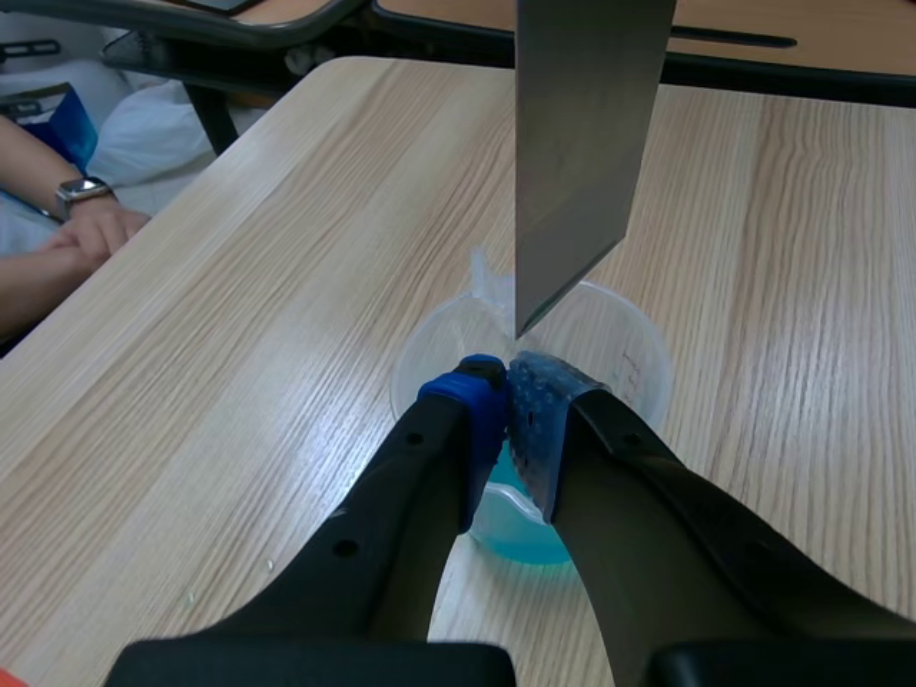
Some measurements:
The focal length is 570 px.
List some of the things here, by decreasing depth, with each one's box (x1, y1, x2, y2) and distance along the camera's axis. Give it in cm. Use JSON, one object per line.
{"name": "blue box", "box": [4, 83, 97, 175], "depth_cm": 162.5}
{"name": "wristwatch", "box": [56, 176, 113, 220], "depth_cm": 62.6}

